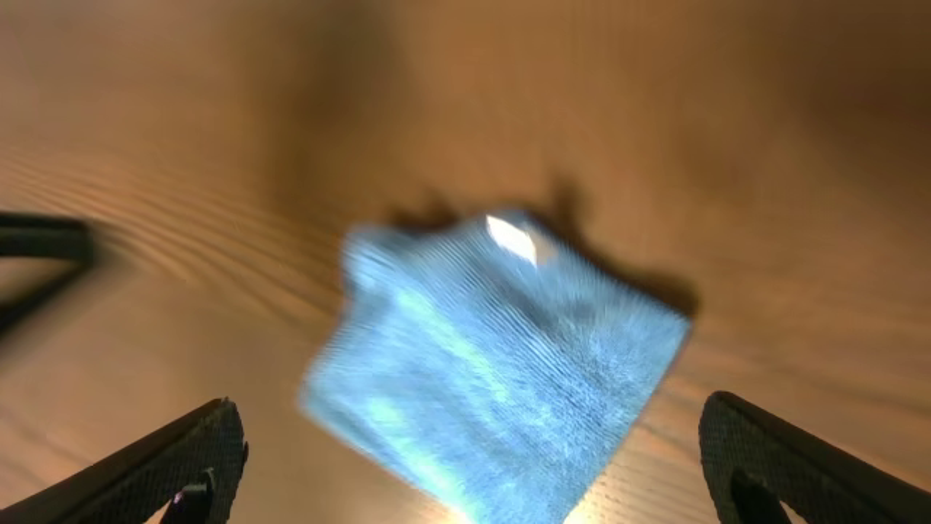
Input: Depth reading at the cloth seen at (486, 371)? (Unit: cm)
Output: Estimated at 21.5cm.
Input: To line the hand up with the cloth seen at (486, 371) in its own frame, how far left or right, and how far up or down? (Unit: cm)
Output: Go 1.1cm right and 6.5cm down.
